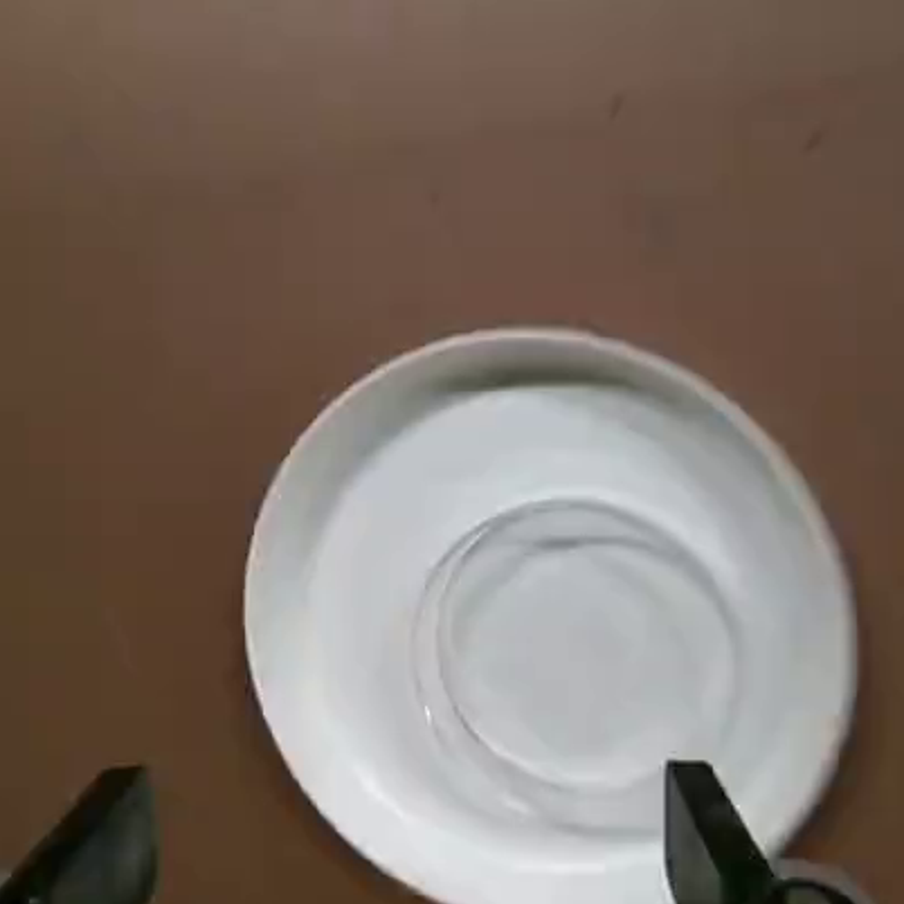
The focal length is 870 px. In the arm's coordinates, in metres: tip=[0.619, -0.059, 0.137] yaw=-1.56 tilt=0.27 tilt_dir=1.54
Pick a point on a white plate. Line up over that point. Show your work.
White plate: at (543, 576)
Spot straight below the gripper: (547, 595)
Error right in the picture ~ -0.001 m
Error up in the picture ~ 0.006 m
Picture right, in the arm's axes = (cos(yaw), sin(yaw)) = (cos(-1.56), sin(-1.56)) = (0.011, -1.000)
Picture up, in the arm's axes = (-sin(yaw), cos(yaw)) = (1.000, 0.011)
Move = error right * picture right + error up * picture up = -0.001 * (0.011, -1.000) + 0.006 * (1.000, 0.011) = (0.006, 0.001) m
Goal = tip + move = (0.619, -0.059) + (0.006, 0.001) = (0.625, -0.058) m
Distance to move = sqrt(0.006**2 + 0.001**2) = 0.006 m
Already lined up (within 0.02 m)? 0.006 < 0.02, so yes
